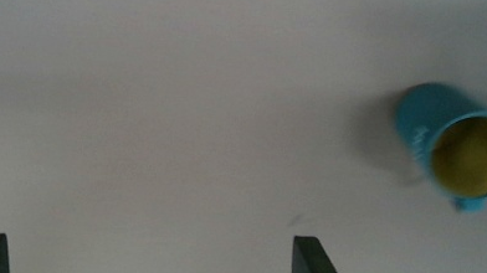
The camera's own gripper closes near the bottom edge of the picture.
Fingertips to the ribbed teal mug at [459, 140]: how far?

It measures 16.8 in.

